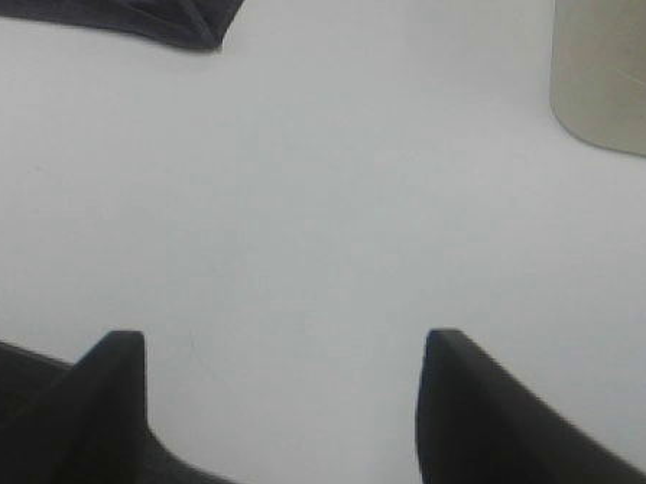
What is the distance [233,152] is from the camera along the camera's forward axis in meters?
0.391

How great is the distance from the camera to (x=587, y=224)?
392 millimetres

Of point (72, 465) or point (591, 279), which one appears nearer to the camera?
point (72, 465)

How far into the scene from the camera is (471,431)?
0.321ft

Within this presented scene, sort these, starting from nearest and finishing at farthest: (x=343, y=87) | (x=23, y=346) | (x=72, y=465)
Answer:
(x=72, y=465), (x=23, y=346), (x=343, y=87)

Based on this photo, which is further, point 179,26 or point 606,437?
point 179,26

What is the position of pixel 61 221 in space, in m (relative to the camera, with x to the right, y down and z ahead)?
(-0.134, -0.010, 0.366)

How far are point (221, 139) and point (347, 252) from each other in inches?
3.73

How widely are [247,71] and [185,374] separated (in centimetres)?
18.0

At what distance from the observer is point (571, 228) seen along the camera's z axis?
1.280 feet

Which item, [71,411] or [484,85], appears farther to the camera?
[484,85]

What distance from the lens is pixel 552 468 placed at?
0.081 metres

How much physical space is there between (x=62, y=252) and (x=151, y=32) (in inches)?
5.68

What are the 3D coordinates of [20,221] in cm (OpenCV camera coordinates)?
(-15.5, -1.0, 36.4)

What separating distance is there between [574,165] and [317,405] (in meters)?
0.195

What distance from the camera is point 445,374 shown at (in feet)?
0.351

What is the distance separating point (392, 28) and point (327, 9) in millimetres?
42

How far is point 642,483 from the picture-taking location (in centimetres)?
7.9

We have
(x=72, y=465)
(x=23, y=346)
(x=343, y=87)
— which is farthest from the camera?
(x=343, y=87)

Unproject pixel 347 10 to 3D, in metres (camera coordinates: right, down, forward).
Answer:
(0.015, -0.143, 0.441)

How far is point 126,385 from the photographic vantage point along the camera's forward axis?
104 mm

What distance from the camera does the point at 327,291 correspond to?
1.190 feet

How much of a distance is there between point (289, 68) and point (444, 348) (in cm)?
33.1
